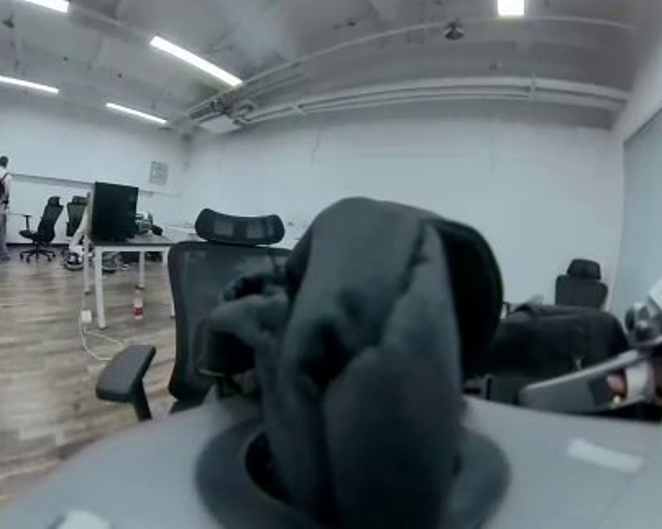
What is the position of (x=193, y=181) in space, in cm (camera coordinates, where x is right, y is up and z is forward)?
(-341.3, 201.2, 546.7)

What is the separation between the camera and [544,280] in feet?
6.740

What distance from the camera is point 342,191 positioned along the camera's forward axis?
3306 mm

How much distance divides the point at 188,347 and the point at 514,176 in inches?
121.39

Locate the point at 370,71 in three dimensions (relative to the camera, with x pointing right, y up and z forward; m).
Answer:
(0.533, 2.661, 2.832)

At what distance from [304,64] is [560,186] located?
369.8cm

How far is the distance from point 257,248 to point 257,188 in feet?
11.845

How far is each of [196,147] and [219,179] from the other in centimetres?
171.0

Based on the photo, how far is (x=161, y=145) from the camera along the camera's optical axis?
495.5 centimetres

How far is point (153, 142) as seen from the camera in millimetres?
4764

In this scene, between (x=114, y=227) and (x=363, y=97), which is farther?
(x=363, y=97)

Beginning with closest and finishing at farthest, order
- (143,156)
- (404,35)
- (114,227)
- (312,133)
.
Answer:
(114,227)
(404,35)
(312,133)
(143,156)

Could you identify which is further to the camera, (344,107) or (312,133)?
(312,133)

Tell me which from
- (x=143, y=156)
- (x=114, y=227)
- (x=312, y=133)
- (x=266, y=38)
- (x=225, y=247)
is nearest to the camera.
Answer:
(x=225, y=247)

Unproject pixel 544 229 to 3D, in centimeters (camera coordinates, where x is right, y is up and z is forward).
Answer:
(219.1, 33.8, 204.4)

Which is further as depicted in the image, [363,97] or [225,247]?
[363,97]

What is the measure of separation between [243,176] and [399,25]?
3.566m

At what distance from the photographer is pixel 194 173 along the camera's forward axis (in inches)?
214.42

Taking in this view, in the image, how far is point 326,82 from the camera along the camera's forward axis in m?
3.205

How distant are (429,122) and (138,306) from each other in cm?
380.5

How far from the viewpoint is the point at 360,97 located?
2.613 meters

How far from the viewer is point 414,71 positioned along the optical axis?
250.0 cm

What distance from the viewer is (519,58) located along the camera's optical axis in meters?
1.786
